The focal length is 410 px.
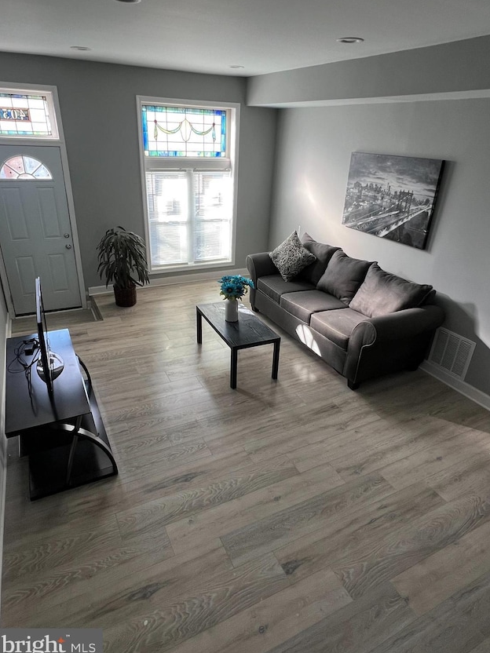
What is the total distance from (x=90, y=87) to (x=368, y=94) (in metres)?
3.00

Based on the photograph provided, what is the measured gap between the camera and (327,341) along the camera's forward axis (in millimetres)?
3847

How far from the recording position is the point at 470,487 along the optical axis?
2702 millimetres

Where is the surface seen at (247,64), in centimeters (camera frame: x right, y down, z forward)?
(3, -263, 413)

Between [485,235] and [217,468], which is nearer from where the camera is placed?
[217,468]

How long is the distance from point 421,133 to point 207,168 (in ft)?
9.25

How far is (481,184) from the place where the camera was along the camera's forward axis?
330 centimetres

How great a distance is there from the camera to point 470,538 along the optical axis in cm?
236

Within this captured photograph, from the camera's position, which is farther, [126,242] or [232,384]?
[126,242]

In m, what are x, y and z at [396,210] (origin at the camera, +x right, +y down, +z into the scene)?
(1.50, -1.15, 4.07)

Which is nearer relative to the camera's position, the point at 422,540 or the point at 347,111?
the point at 422,540

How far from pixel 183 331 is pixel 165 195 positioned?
78.4 inches

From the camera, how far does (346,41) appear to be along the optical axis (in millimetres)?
2805

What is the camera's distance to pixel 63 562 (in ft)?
7.05

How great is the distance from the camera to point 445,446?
3053 millimetres

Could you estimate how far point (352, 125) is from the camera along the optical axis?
14.8ft

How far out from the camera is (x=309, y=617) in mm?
1951

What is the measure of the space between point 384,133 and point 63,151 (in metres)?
3.44

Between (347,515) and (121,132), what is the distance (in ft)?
15.3

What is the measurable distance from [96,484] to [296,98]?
161 inches

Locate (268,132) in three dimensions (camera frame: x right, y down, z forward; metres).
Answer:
(0.33, -2.71, 5.73)

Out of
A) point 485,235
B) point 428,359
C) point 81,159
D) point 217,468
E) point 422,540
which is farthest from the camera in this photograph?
point 81,159

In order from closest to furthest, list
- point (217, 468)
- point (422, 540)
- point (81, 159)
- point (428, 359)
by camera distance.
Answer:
point (422, 540) < point (217, 468) < point (428, 359) < point (81, 159)
